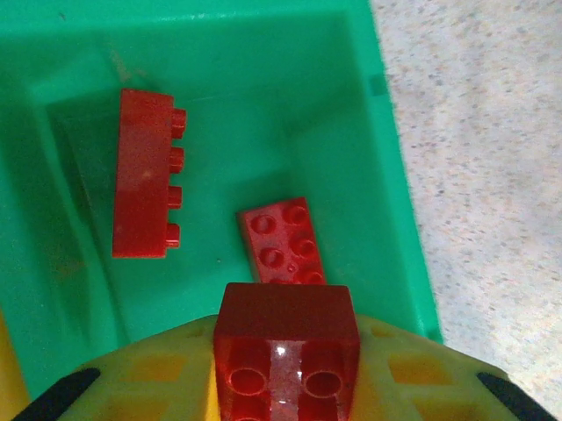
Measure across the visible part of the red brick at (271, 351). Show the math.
True size ≈ 3.0 cm
Opposite edges: (214, 351), (359, 351)
Apparent size = 359 − 214 = 145 px
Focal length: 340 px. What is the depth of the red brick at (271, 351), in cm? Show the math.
Depth = focal length × true size / apparent size = 340 × 3.0 / 145 = 7.0 cm
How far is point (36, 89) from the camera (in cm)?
10.9
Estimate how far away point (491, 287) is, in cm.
23.3
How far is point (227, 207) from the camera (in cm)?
17.2
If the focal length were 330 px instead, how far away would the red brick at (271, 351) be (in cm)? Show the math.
Depth = focal length × true size / apparent size = 330 × 3.0 / 145 = 6.8 cm
